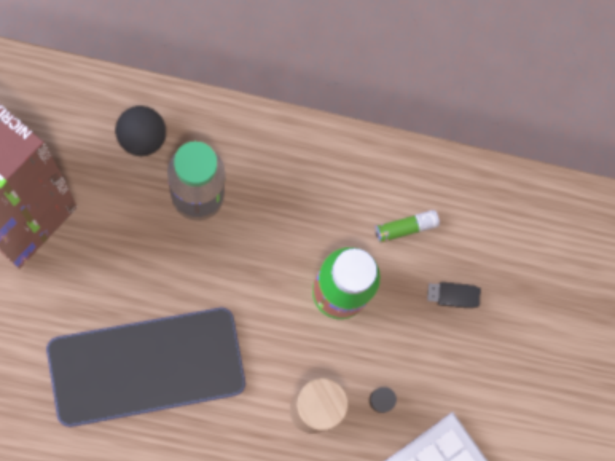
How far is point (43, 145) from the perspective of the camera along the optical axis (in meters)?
0.753

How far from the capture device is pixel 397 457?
89.7 cm

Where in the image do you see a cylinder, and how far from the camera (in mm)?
(319,405), 824 mm

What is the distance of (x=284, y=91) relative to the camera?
70.78 inches

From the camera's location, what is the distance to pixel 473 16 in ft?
6.058

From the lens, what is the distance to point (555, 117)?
5.984 ft

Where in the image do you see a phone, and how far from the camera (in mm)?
(145, 367), 901 mm

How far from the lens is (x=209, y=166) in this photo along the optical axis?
0.841 m

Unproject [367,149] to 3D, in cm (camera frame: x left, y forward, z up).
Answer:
(-4.9, 95.9, 6.6)

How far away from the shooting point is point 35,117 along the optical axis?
94.3cm

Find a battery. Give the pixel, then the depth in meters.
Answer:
(407,225), 0.934 meters

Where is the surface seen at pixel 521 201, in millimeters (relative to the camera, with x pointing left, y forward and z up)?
(-176, 960, 24)

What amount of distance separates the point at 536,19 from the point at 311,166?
100.9 centimetres

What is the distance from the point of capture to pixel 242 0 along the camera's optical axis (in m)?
1.822
